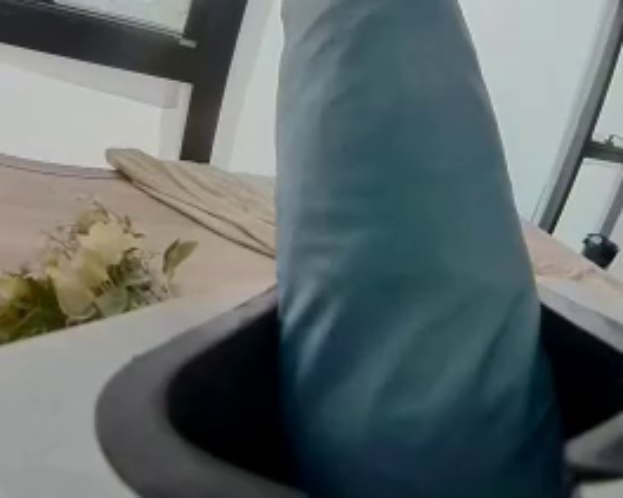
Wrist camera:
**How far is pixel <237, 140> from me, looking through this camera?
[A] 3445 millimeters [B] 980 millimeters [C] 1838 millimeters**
B

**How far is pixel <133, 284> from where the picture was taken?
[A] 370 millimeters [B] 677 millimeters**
A

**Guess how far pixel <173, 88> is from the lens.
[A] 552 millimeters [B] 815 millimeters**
B

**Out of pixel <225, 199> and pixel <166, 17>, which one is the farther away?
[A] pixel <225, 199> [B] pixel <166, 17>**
B

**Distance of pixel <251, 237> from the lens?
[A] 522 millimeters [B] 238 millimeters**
A

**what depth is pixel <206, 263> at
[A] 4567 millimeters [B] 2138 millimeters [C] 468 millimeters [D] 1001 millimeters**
C

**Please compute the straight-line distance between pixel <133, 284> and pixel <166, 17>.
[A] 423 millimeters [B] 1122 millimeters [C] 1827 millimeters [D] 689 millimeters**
D

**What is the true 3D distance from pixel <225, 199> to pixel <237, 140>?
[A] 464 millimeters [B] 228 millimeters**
A

